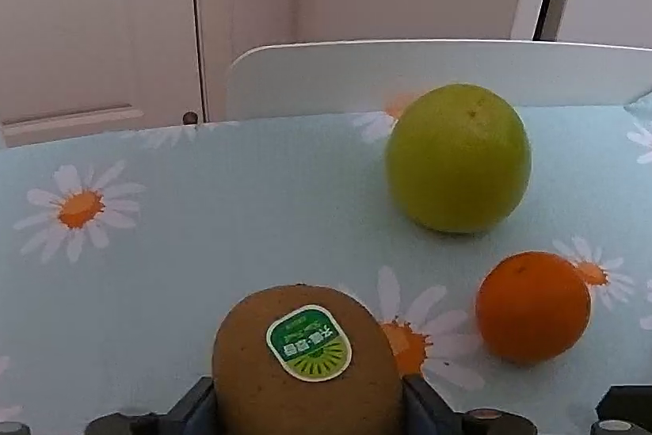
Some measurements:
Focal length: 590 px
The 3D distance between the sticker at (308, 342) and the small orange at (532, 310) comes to seven centimetres.
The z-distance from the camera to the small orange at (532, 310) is seventeen centimetres.
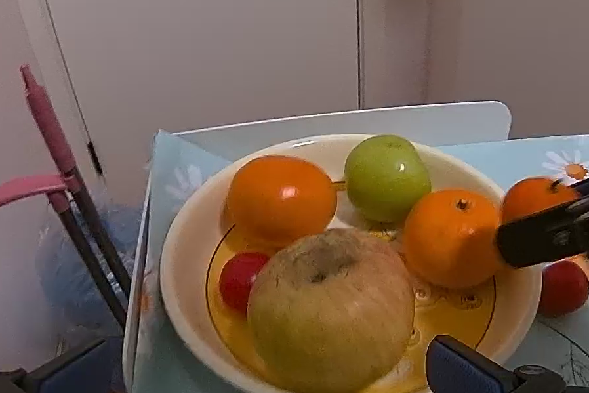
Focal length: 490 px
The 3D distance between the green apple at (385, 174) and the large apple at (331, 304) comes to eleven centimetres.
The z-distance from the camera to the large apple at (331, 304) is eighteen centimetres.
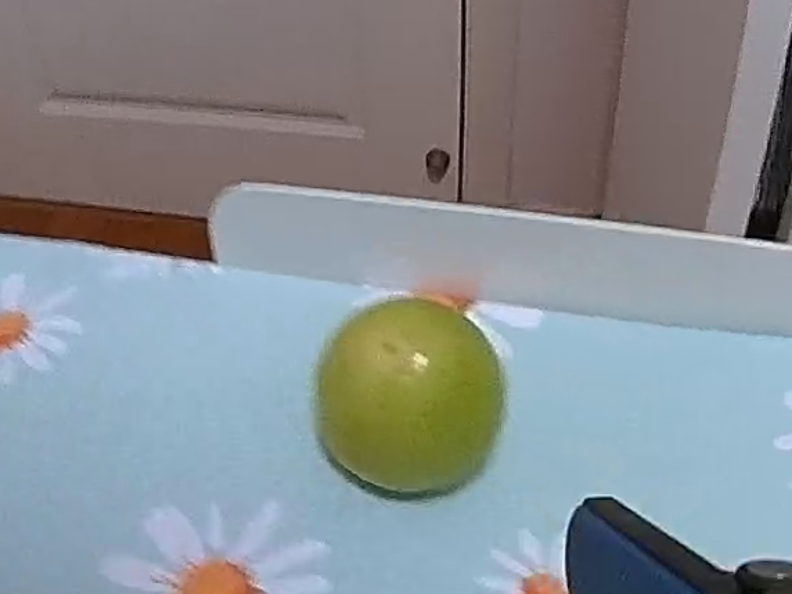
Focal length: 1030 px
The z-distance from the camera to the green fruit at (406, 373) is twenty-seven centimetres.
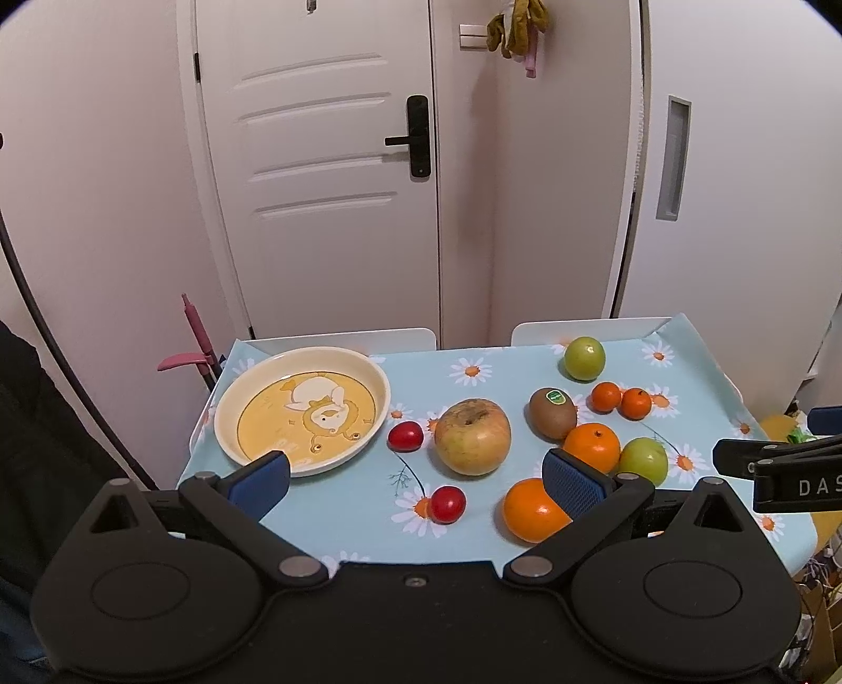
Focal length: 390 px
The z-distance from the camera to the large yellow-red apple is thirty-four centimetres.
